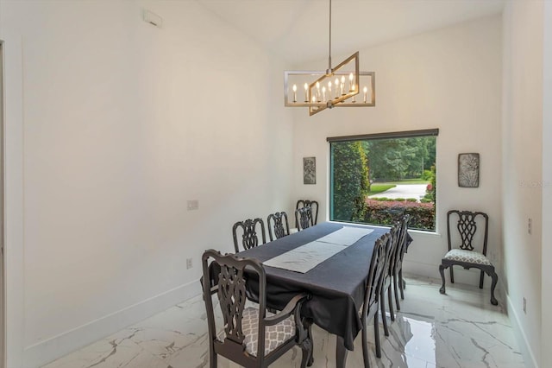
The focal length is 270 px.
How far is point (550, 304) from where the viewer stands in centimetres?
173

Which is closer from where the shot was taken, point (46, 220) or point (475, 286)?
point (46, 220)

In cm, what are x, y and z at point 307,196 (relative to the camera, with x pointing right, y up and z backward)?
(61, -24, -532)

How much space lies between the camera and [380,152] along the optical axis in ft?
15.3

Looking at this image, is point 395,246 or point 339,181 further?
point 339,181

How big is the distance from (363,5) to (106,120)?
3.27 metres

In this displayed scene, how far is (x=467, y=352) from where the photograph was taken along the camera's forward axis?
2.30 meters

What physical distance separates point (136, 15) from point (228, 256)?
273cm

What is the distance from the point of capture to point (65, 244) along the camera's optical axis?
233 centimetres

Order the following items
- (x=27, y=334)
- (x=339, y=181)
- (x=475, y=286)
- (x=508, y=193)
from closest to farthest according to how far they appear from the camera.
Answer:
1. (x=27, y=334)
2. (x=508, y=193)
3. (x=475, y=286)
4. (x=339, y=181)

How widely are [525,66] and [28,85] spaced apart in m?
4.07

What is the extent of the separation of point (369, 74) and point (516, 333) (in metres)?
2.74

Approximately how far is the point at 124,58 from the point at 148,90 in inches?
14.1

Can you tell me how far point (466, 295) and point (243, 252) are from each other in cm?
291

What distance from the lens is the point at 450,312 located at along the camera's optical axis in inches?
119

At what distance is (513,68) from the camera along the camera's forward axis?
9.50 ft

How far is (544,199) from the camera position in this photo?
5.83 ft

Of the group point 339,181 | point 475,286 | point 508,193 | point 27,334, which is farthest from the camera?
point 339,181

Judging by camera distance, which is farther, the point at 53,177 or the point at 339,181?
the point at 339,181

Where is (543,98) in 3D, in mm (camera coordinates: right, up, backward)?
(1774, 563, -1816)

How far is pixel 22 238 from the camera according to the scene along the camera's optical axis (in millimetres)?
2088

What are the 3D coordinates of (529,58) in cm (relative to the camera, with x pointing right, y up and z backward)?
(205, 102, -222)

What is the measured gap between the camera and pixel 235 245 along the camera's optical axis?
2.89 m
